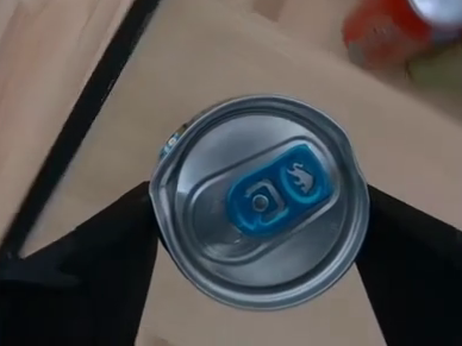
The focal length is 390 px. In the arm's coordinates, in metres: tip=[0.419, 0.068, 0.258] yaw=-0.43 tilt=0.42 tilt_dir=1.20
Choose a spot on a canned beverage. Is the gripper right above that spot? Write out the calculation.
Canned beverage: pixel (258, 192)
Spot straight below the gripper: (253, 202)
Offset right in the image ≈ 0.000 m
Offset up in the image ≈ 0.004 m
Image right, in the arm's axes = (cos(yaw), sin(yaw)) = (cos(-0.43), sin(-0.43)) = (0.909, -0.417)
Image up, in the arm's axes = (-sin(yaw), cos(yaw)) = (0.417, 0.909)
Move = offset right × image right + offset up × image up = 0.000 × (0.909, -0.417) + 0.004 × (0.417, 0.909) = (0.002, 0.004) m
Goal = tip + move = (0.419, 0.068) + (0.002, 0.004) = (0.421, 0.072) m
Length of the move = √(0.002² + 0.004²) = 0.004 m
Lined up (within 0.02 m)? 0.004 < 0.02, so yes
